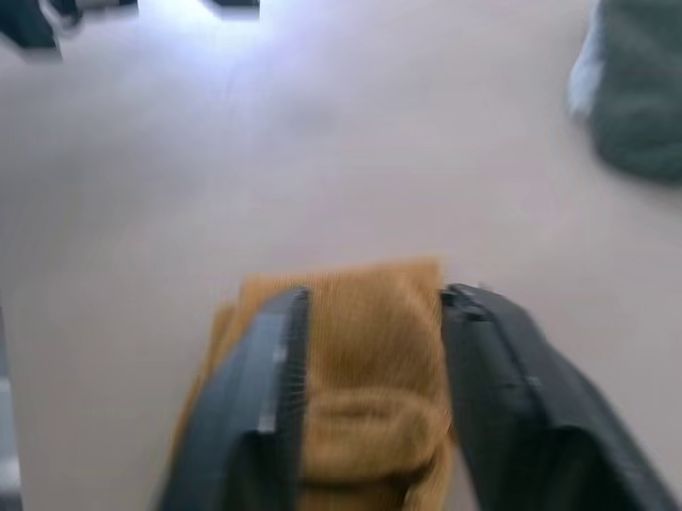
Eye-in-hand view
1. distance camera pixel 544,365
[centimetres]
6.5 centimetres
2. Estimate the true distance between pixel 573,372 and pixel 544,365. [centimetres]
0.5 centimetres
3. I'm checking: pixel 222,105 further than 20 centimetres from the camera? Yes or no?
yes
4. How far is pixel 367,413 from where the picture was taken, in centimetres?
12.2 centimetres
